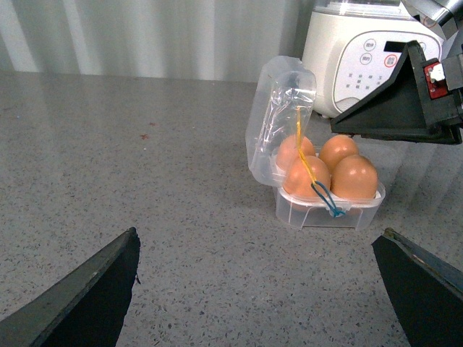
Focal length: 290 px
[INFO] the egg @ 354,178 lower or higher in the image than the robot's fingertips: Higher.
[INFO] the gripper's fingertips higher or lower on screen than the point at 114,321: Higher.
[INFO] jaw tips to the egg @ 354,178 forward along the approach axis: 13.9 centimeters.
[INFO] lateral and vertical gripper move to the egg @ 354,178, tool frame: Right: 9.9 centimeters, then down: 5.7 centimeters.
